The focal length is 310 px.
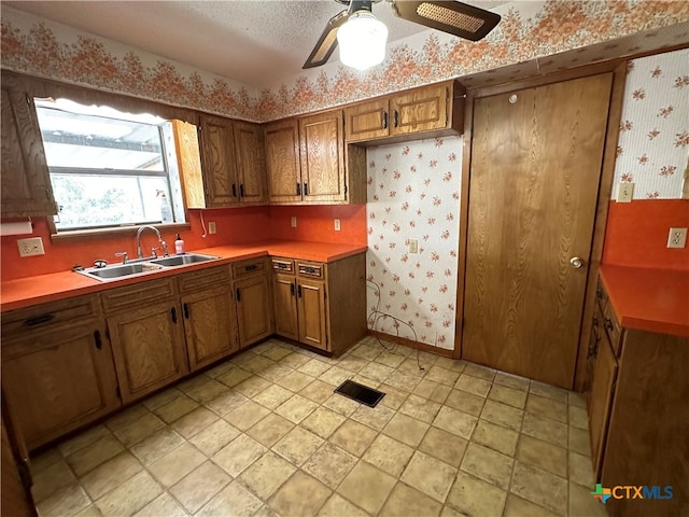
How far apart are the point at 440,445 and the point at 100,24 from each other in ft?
10.6

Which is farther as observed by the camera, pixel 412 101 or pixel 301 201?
pixel 301 201

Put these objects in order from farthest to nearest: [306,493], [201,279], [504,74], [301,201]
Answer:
[301,201]
[201,279]
[504,74]
[306,493]

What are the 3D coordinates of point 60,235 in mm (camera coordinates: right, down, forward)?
(-1985, -162, 2170)

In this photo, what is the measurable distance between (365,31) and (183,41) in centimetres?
165

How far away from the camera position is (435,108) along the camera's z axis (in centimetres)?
211

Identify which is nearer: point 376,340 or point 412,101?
point 412,101

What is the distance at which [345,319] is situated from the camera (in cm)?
280

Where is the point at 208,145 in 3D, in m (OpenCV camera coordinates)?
(-1.20, -0.99, 2.73)

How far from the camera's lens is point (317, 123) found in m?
2.73

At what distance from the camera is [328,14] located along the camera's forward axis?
6.10 ft

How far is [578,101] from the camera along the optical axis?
1.91 meters

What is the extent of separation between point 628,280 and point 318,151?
7.66 feet

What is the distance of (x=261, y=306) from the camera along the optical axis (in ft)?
9.50

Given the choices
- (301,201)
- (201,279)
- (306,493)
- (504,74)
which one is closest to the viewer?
(306,493)

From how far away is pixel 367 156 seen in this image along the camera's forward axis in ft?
9.21

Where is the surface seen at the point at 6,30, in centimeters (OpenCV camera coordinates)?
(-187, -126, 172)

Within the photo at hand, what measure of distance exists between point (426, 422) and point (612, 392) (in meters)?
0.99

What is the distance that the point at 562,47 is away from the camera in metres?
1.66

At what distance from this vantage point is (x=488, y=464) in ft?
5.35

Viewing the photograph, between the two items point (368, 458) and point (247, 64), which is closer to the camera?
point (368, 458)

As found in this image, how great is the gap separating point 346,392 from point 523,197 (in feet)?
6.13

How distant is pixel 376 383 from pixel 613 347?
147cm
